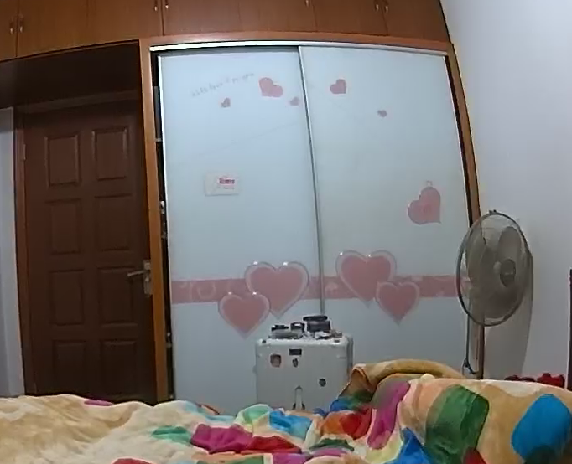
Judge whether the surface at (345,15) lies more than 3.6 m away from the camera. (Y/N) N
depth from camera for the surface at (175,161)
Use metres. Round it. about 2.4 m
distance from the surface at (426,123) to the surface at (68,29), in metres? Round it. about 1.8 m
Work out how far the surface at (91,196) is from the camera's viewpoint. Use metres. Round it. about 2.9 m
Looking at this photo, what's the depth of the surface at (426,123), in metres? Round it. about 2.5 m
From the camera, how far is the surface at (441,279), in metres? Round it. about 2.4 m
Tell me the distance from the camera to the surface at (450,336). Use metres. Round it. about 2.3 m
